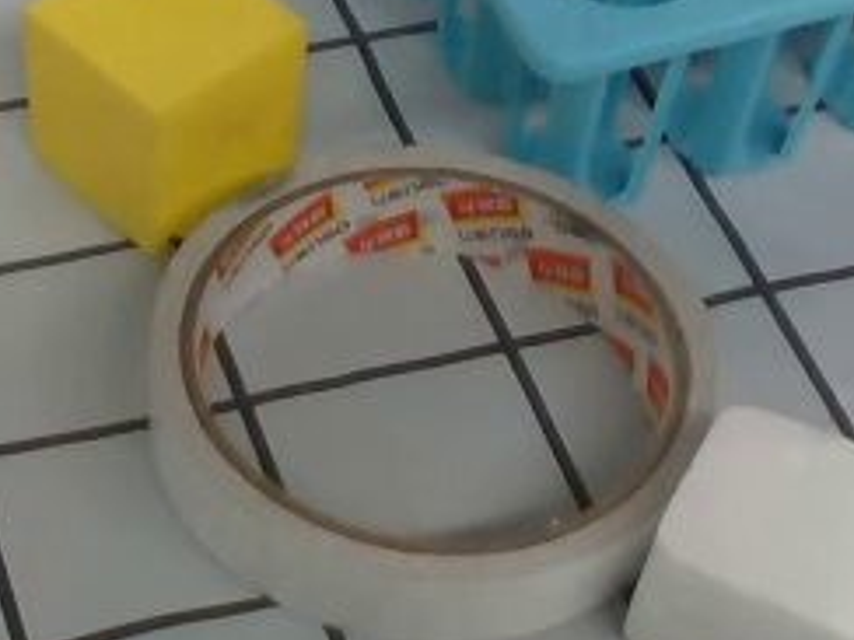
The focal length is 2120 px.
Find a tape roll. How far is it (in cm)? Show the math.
Location: (516, 222)
Edge pixels: (152, 396), (712, 396)
Size in the image = 712 - 152 = 560 px
Physical size ≈ 9.3 cm
Distance = focal length · physical size / size in the image = 2120 · 9.3 / 560 = 35.2 cm
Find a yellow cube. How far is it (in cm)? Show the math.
Location: (159, 57)
Edge pixels: (43, 160), (281, 6)
Size in the image = √((281 - 43)² + (160 - 6)²) = 283 px
Physical size ≈ 5.4 cm
Distance = focal length · physical size / size in the image = 2120 · 5.4 / 283 = 40.5 cm
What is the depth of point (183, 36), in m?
0.374
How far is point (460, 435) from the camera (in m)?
0.373
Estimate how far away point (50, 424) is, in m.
0.372
